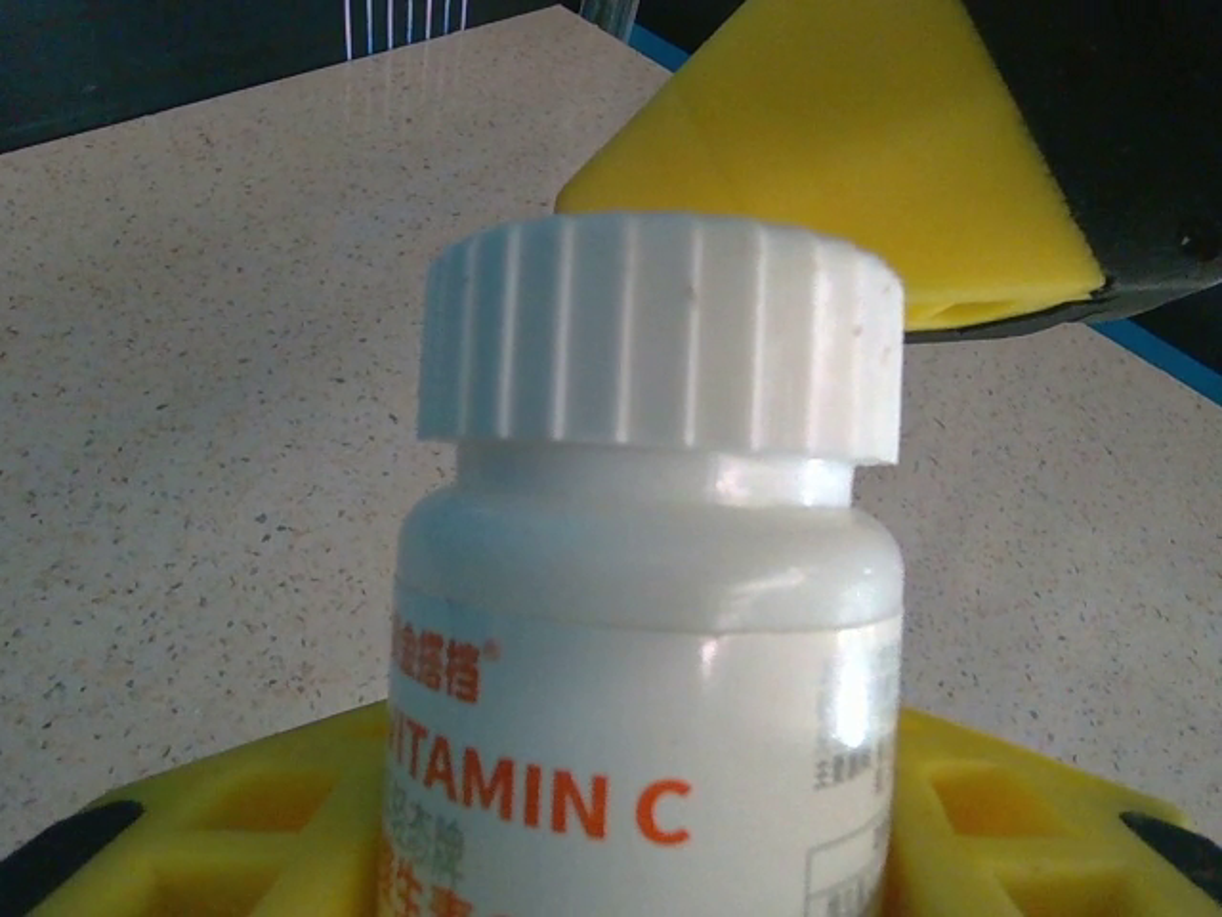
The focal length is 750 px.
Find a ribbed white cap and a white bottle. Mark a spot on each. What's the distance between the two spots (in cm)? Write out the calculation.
Ribbed white cap: pixel (661, 335), depth ~ 4.6 cm
White bottle: pixel (648, 648), depth ~ 4.4 cm
Offset across the image ~ 1.9 cm
Depth offset = 4.6 - 4.4 = 0.2 cm
Total distance = sqrt(offset across the image**2 + depth offset**2) = sqrt(1.9**2 + 0.2**2) = 1.9 cm
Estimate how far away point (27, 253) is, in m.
0.336
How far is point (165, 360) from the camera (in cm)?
32.0
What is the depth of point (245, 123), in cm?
43.3
